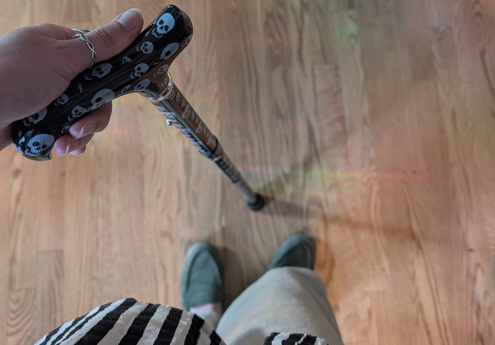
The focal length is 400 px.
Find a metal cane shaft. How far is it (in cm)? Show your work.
Pixel: (198, 134)
Edge pixels: (163, 91), (256, 200)
Size in pixels = √((256 − 163)² + (200 − 91)²) = 143 px
True size ≈ 19.9 cm
Distance = focal length × true size / size in pixels = 400 × 19.9 / 143 = 55.7 cm
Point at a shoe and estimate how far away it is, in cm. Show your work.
Pixel: (202, 276)
Edge pixels: (198, 306), (205, 242)
Size in pixels = √((205 − 198)² + (306 − 242)²) = 64 px
True size ≈ 14.3 cm
Distance = focal length × true size / size in pixels = 400 × 14.3 / 64 = 89.4 cm
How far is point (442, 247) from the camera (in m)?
0.88
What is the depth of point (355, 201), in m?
0.92
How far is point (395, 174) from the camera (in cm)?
92.0
